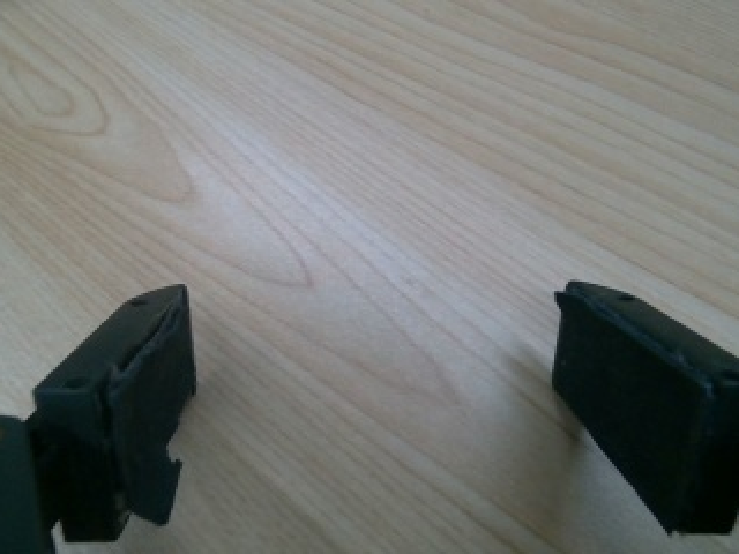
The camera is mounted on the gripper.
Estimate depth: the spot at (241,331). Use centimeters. It's 11.3 centimeters away.
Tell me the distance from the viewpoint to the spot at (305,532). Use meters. It's about 0.095 meters away.
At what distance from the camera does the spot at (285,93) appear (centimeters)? I'd estimate 14.8 centimeters.
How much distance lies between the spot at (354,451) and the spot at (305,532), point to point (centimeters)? Best guess: 1.8 centimeters.
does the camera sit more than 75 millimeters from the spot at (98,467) nope
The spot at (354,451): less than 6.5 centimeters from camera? nope
